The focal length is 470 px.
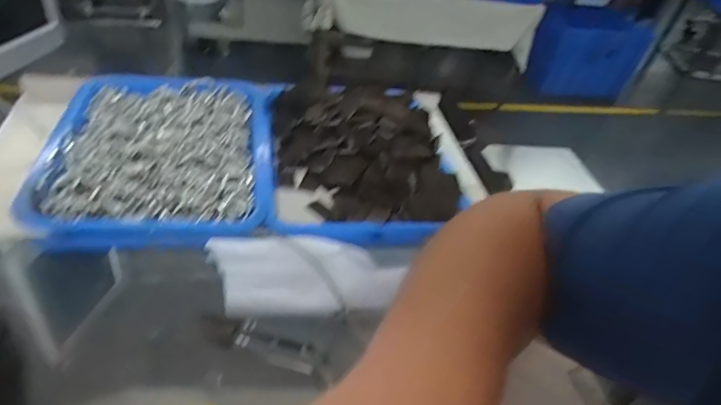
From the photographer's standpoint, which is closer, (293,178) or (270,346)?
(270,346)

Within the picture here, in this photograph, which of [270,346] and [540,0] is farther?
[540,0]

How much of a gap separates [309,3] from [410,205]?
2.025 m

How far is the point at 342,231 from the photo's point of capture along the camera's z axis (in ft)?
1.457

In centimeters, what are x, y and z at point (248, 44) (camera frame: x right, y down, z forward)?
(-60.5, -85.2, 250.8)

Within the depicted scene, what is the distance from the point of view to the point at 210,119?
55.6cm

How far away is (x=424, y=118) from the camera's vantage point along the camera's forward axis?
0.608 meters

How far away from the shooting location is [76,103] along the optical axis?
1.754ft

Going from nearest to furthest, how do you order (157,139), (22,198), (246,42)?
(22,198) < (157,139) < (246,42)

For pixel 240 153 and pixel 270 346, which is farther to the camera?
pixel 240 153

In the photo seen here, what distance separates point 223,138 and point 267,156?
0.052 metres

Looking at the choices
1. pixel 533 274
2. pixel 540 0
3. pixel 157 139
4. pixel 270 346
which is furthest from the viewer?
pixel 540 0

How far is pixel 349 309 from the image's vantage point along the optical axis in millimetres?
383

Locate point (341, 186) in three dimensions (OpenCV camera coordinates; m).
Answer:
(-0.022, -0.018, 0.528)

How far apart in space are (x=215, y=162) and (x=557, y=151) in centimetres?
88.2

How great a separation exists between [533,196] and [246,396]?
0.256 metres

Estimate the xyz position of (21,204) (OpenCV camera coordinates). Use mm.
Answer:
(-296, 2, 398)

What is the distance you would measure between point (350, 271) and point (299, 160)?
8.19 inches

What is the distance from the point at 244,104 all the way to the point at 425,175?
9.92 inches

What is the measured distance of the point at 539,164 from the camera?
3.645ft

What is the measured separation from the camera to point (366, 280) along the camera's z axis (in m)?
0.401

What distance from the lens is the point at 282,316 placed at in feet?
1.231

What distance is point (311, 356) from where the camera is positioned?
35.0 centimetres
